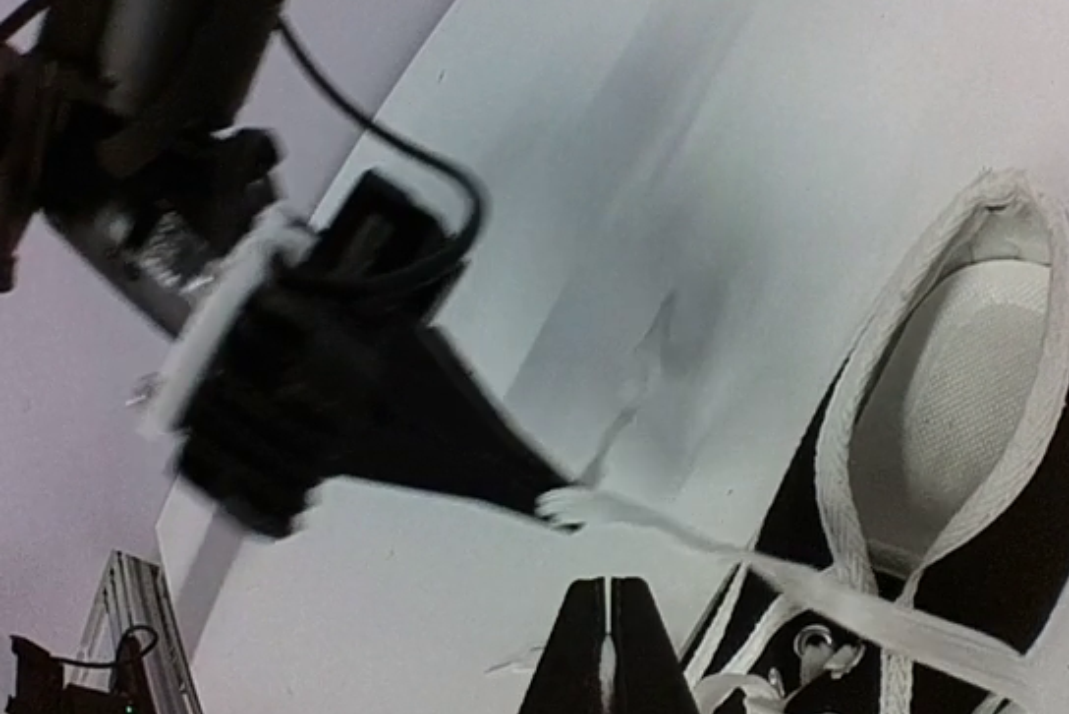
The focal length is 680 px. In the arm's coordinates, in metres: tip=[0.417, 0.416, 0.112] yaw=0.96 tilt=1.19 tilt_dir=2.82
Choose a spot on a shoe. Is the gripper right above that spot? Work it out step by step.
Shoe: at (967, 449)
Spot straight below the gripper: (763, 625)
Error right in the picture ≈ 0.048 m
Error up in the picture ≈ 0.034 m
Picture right, in the arm's axes = (cos(yaw), sin(yaw)) = (cos(0.96), sin(0.96)) = (0.574, 0.819)
Picture up, in the arm's axes = (-sin(yaw), cos(yaw)) = (-0.819, 0.574)
Move = error right × picture right + error up × picture up = 0.048 × (0.574, 0.819) + 0.034 × (-0.819, 0.574) = (0.000, 0.059) m
Target = tip + move = (0.417, 0.416) + (0.000, 0.059) = (0.417, 0.475) m
Distance to move = √(0.000² + 0.059²) = 0.059 m
Lined up (within 0.02 m)? 0.059 ≥ 0.02, so no
